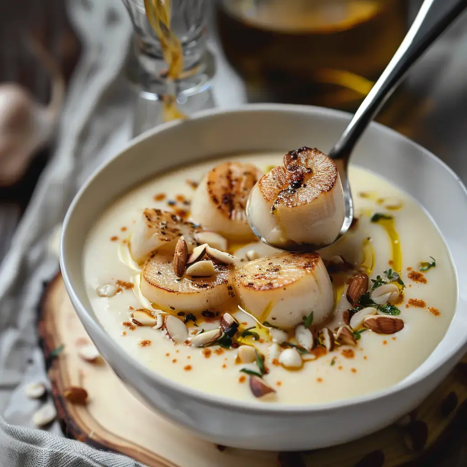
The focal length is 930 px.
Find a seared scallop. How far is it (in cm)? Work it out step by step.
Position in the image: (285, 289)
Endpoints: (234, 284), (334, 293)
Size in the image = sqrt((334 - 234)^2 + (293 - 284)^2) = 100 px
True size: about 4.0 cm
Depth = focal length * true size / size in the image = 930 * 4.0 / 100 = 37.2 cm
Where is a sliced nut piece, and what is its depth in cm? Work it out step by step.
Position in the image: (384, 324)
Endpoints: (363, 322), (403, 325)
Size in the image = sqrt((403 - 363)^2 + (325 - 322)^2) = 40 px
True size: about 1.6 cm
Depth = focal length * true size / size in the image = 930 * 1.6 / 40 = 37.2 cm
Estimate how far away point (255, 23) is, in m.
0.526
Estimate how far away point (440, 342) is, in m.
0.373
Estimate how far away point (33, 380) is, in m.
0.430
